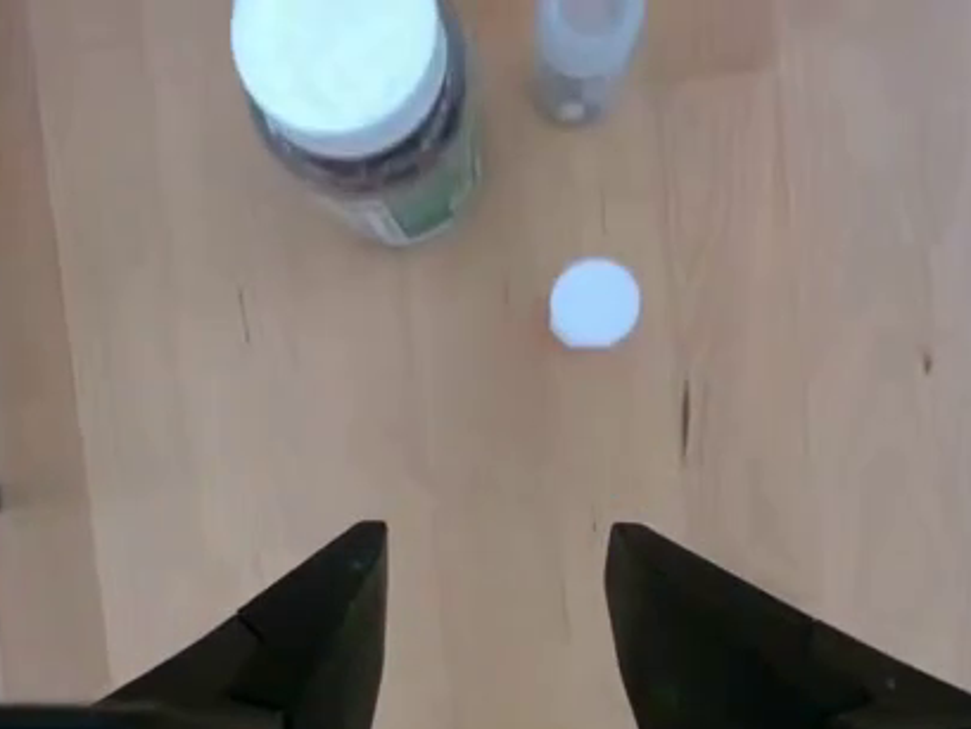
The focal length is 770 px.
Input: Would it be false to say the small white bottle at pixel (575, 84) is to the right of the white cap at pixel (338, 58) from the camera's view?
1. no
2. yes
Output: 1
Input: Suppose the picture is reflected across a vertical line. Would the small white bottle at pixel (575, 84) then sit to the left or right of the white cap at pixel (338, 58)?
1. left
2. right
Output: 1
